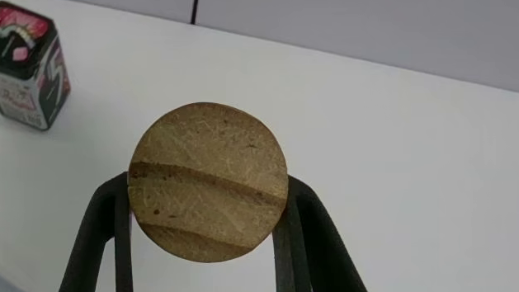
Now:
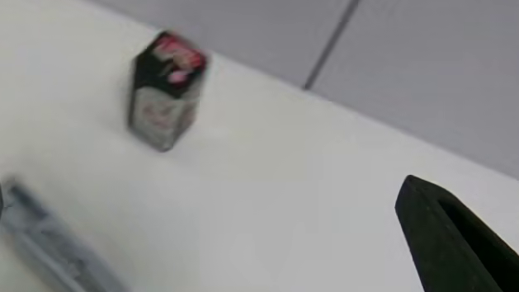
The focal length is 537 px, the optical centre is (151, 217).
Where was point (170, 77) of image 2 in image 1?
[14, 55]
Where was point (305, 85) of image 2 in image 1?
[191, 19]
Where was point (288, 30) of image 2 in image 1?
out of view
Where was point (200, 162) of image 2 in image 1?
[86, 133]
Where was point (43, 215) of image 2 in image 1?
out of view
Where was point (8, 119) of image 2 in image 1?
out of view
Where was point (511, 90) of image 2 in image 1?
out of view
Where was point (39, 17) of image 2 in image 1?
out of view
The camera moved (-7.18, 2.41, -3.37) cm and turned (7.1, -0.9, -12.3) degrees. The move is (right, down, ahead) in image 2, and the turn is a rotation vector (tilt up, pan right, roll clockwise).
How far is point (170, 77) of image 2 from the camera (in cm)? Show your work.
In image 1: (14, 55)
Lens distortion: small
With the camera's turn undone = (14, 55) rotated by (-7.1, 0.9, 12.3) degrees = (56, 102)
Shift in x = 56 − 170 = -114 px
Pixels from centre = 56 − 151 = -95 px
Depth = (focal length × move right − pixels from centre × move ahead) ÷ shift = (537 × (-7.18) − (-95) × (-3.37)) ÷ (-114) = (-3855.66 − 320.15) ÷ (-114) = -4175.81 ÷ (-114) = 36.6 cm
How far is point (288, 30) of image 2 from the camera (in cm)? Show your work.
In image 1: out of view, so can't triangulate
Depth by eye ≈ 42.4 cm
